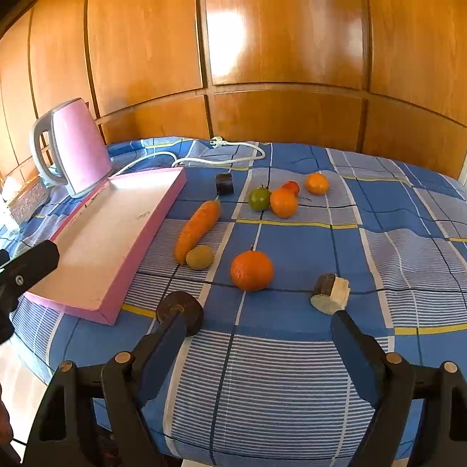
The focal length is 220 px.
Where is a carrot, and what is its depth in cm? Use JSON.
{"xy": [205, 218], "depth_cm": 26.5}
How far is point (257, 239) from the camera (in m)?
0.264
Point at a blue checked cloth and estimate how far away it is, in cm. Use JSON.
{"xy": [259, 389], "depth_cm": 14.0}
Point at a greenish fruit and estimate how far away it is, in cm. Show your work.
Location: (259, 198)
Opposite edges: (259, 187), (259, 210)
Apparent span = 210 − 187 = 23 px
Physical span ≈ 3.2 cm
Distance from the camera = focal length × physical span / apparent span = 220 × 3.2 / 23 = 30.6 cm
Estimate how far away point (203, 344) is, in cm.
16.8
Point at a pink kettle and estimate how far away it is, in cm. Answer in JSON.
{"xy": [79, 153], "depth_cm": 34.6}
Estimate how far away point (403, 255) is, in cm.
22.2
